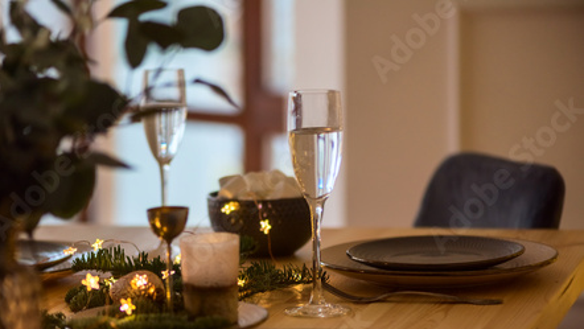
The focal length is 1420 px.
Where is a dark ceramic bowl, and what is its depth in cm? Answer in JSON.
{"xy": [256, 212], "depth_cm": 181.1}
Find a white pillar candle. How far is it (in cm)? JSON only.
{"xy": [210, 274], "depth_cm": 139.0}
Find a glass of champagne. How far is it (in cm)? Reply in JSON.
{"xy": [315, 172], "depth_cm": 151.3}
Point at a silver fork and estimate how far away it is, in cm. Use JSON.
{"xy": [411, 293], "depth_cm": 156.3}
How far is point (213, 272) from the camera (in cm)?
139.2
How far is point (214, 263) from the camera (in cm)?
139.1
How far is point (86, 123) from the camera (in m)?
1.175
